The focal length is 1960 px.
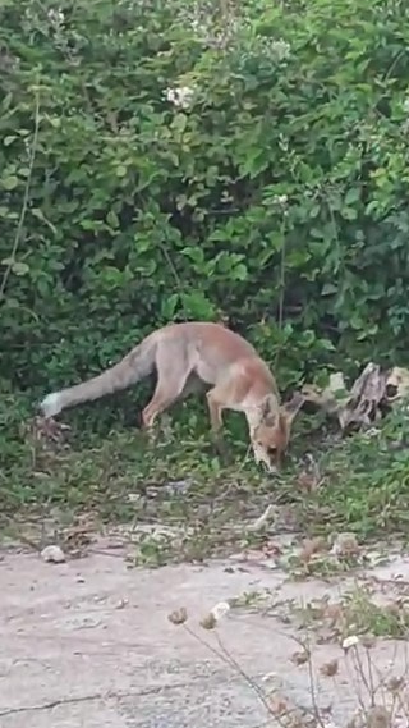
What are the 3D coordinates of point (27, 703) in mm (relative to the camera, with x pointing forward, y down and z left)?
(5783, 994, 519)

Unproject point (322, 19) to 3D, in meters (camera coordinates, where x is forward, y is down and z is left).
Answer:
(8.97, -1.58, -0.54)

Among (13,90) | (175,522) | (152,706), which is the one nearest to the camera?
(152,706)

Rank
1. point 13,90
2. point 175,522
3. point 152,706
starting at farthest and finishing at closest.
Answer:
point 13,90, point 175,522, point 152,706

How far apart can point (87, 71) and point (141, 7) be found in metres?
0.51

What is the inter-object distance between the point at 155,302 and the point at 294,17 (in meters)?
1.51

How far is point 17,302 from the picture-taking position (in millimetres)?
8680

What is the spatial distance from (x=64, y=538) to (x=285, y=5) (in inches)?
122

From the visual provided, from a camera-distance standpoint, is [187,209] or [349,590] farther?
[187,209]

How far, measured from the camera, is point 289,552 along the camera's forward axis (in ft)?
23.4

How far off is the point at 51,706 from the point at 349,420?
2943 millimetres

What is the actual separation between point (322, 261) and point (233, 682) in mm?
3237

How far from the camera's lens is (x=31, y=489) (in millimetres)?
7851

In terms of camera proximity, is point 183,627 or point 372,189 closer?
point 183,627

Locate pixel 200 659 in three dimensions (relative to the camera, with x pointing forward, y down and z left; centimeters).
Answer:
(610, 92, 1)

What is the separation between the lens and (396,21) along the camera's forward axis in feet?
29.1

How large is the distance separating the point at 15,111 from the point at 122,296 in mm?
947

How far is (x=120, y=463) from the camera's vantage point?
819 centimetres

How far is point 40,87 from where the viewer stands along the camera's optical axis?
28.6ft

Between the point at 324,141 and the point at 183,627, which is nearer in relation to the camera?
the point at 183,627

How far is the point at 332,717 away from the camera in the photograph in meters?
5.46

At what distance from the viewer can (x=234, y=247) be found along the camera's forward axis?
8876 mm

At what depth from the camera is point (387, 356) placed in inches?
343
